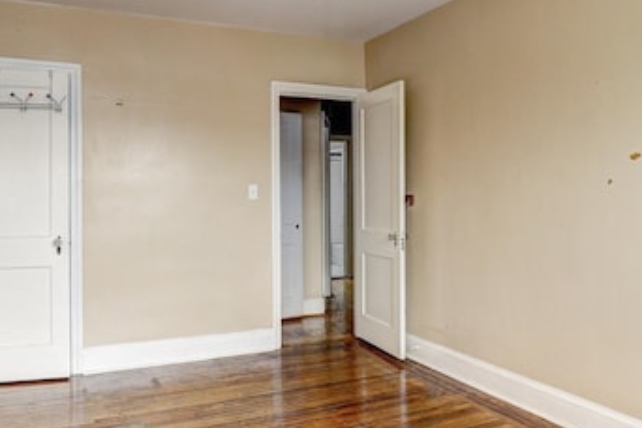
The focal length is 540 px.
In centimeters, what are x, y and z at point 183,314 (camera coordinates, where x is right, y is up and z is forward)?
(-107, -76, 415)

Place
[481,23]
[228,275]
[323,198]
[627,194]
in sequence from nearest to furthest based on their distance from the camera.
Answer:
[627,194] → [481,23] → [228,275] → [323,198]

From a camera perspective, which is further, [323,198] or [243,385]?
[323,198]

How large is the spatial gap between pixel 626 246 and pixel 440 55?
73.4 inches

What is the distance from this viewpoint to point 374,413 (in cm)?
319

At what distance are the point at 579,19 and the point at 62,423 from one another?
141 inches

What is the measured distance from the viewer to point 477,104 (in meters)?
3.59

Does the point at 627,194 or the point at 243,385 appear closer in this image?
the point at 627,194

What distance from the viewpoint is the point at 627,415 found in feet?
8.96

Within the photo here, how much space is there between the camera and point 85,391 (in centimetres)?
352

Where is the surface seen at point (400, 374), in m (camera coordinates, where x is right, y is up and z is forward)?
(0.55, -1.11, 3.87)

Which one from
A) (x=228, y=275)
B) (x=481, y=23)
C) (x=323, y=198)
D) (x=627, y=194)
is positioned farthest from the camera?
(x=323, y=198)

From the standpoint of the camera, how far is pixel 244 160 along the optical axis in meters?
4.35

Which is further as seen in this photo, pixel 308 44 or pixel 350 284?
pixel 350 284

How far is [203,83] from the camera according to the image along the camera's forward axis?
13.7ft

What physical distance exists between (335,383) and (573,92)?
230 centimetres

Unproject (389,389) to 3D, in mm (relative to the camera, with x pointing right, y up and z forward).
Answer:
(433, -1127, 3577)

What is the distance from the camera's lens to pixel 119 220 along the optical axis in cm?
393

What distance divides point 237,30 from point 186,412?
285 centimetres

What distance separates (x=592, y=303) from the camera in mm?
2897

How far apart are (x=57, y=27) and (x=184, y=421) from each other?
280cm

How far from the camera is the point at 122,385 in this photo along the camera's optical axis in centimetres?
362

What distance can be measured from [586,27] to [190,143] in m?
2.76
